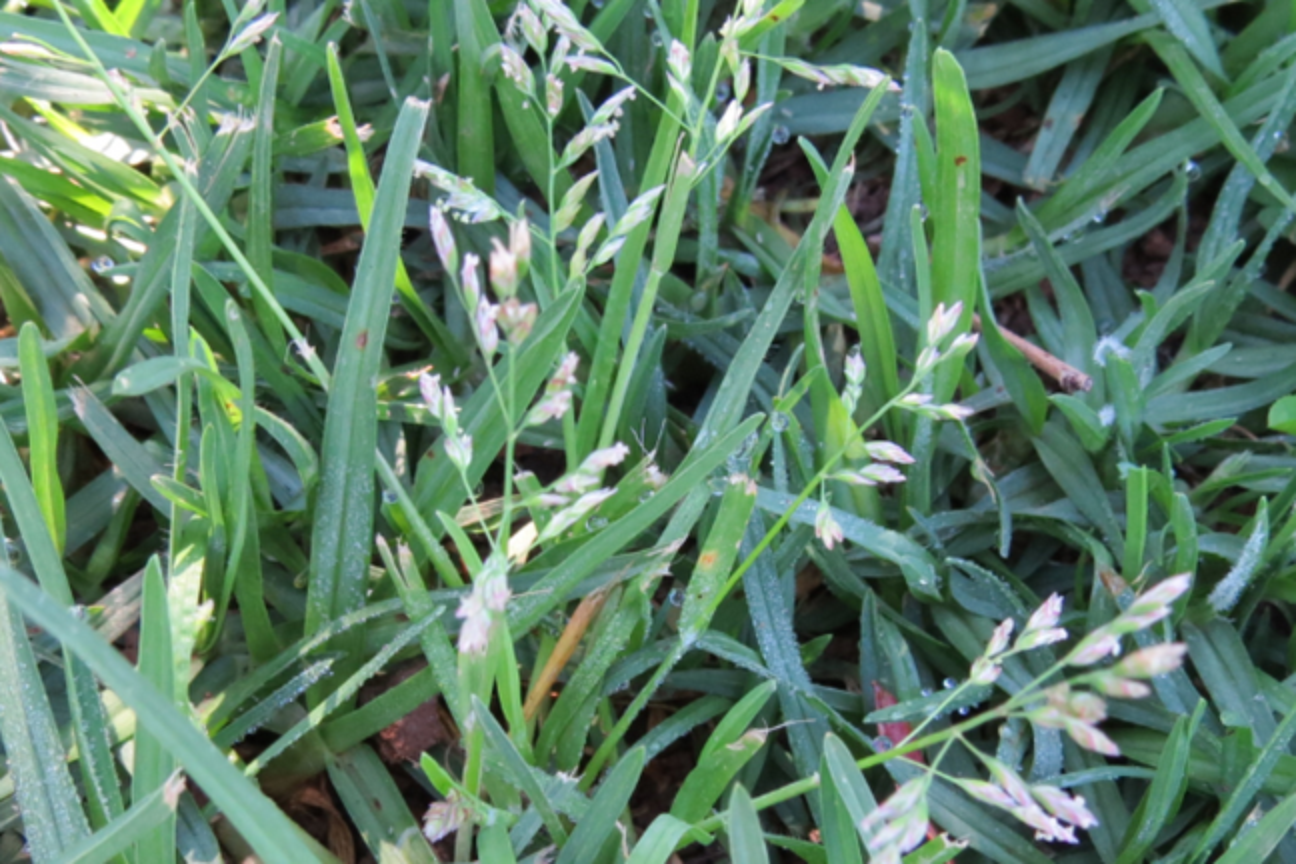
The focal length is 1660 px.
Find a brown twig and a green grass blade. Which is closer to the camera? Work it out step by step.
Brown twig: pixel (1045, 361), depth ~ 16.2 cm
Green grass blade: pixel (359, 401), depth ~ 13.7 cm
Comparison: 13.7 < 16.2
Answer: green grass blade
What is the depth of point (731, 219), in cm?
17.1
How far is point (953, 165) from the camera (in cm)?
14.5
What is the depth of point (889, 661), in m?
0.149
